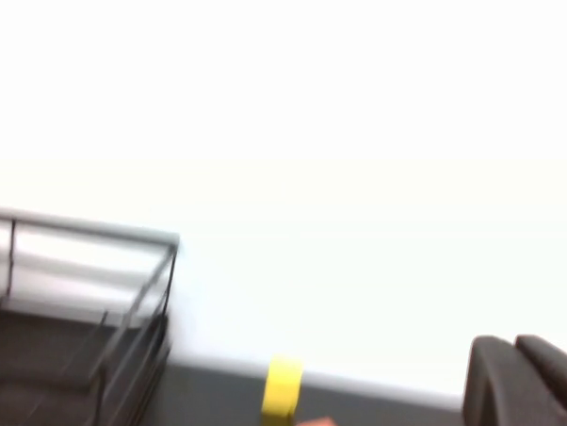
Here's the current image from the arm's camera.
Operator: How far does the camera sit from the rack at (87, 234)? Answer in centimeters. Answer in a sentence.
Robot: The z-distance from the camera to the rack at (87, 234) is 66.6 cm.
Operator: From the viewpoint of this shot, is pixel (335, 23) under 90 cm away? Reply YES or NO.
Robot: YES
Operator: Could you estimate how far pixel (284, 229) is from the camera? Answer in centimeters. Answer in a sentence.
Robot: Looking through the camera, pixel (284, 229) is about 65.2 cm away.
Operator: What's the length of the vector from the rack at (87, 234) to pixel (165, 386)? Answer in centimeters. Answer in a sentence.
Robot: The distance from the rack at (87, 234) to pixel (165, 386) is 19.7 cm.
